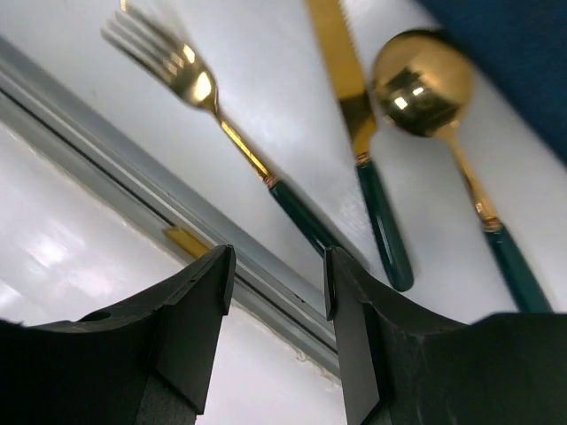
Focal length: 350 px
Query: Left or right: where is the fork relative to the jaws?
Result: left
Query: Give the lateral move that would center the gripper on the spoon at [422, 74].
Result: 6.3 centimetres to the right
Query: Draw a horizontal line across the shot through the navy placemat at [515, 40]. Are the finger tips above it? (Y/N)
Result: N
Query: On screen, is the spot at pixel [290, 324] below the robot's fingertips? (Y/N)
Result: Y
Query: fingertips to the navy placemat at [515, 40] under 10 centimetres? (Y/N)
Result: N
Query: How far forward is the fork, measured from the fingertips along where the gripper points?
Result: 9.4 centimetres
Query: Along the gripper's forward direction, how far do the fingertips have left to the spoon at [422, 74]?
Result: 6.4 centimetres
